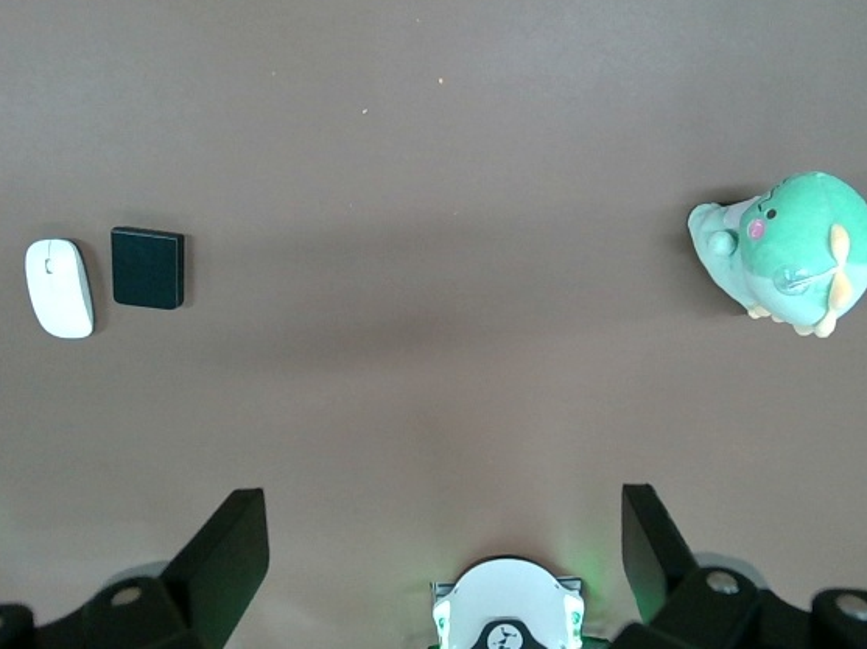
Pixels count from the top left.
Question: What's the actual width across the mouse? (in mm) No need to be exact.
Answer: 65

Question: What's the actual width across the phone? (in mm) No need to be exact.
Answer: 78

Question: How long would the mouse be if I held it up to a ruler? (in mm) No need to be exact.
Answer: 111

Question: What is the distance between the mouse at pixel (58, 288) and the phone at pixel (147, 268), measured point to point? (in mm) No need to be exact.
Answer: 103

